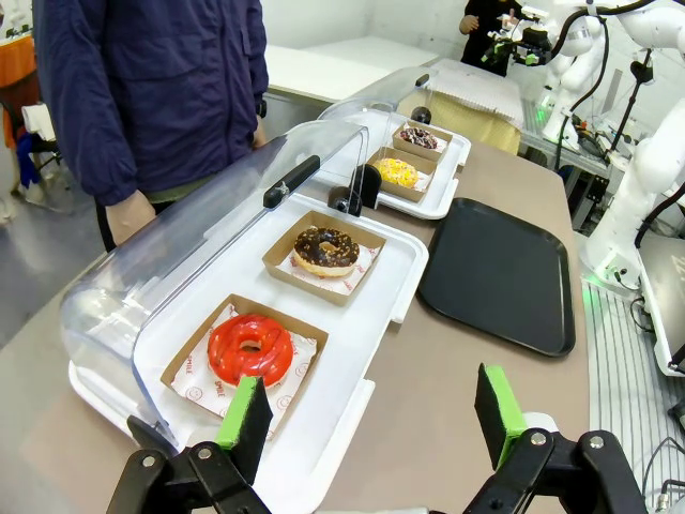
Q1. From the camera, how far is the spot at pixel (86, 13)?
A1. 34.1 centimeters

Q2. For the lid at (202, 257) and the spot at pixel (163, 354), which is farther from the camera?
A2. the spot at pixel (163, 354)

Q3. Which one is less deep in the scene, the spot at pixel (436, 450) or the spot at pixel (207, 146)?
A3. the spot at pixel (436, 450)

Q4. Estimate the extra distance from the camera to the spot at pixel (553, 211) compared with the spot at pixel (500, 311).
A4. 28.0 centimeters

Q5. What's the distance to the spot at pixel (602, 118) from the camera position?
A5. 236.6 centimeters

